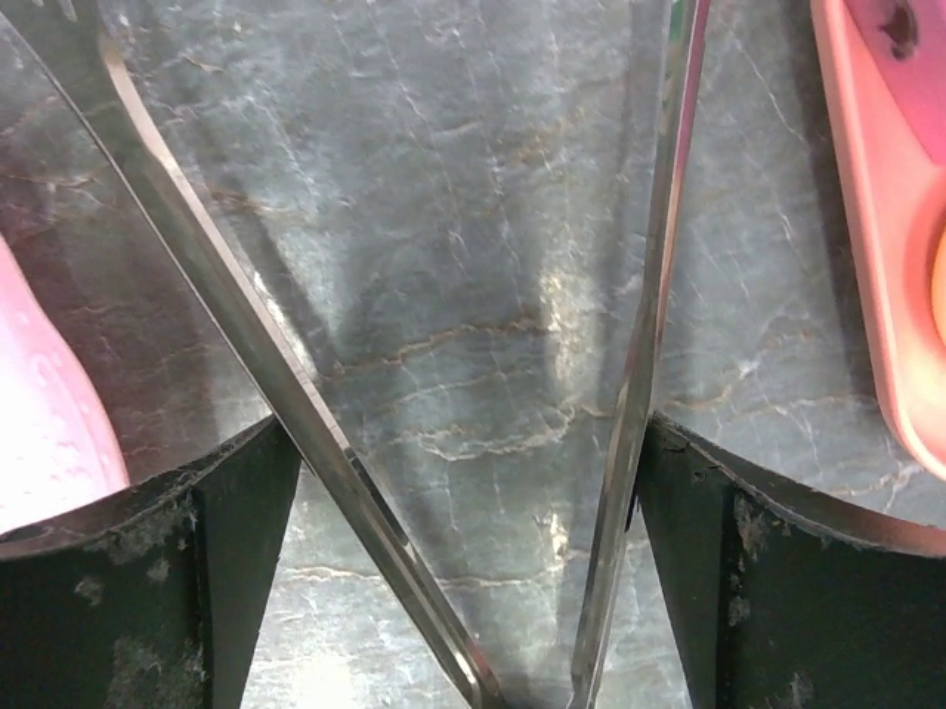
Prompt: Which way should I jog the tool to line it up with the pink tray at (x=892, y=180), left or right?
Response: right

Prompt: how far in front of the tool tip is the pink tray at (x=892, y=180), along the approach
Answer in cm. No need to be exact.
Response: Close to 4 cm.

